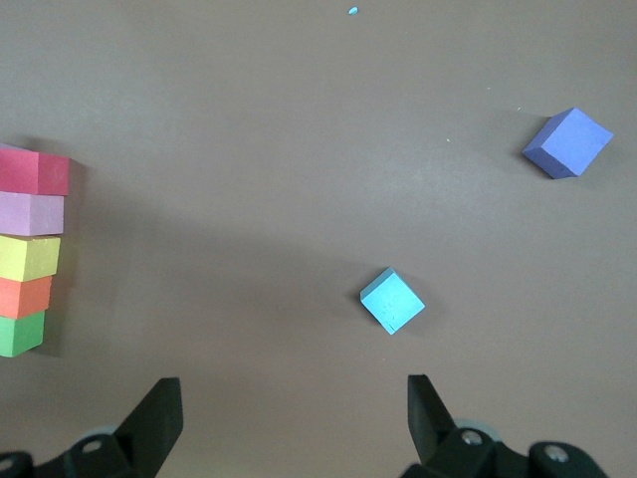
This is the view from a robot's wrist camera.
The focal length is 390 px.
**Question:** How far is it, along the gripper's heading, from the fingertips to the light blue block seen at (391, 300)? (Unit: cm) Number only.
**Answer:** 33.6

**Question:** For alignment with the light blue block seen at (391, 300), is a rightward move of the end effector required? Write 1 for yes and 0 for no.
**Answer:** 1

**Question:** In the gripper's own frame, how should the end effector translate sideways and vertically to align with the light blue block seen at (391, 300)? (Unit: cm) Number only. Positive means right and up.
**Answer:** [10.7, -5.8]

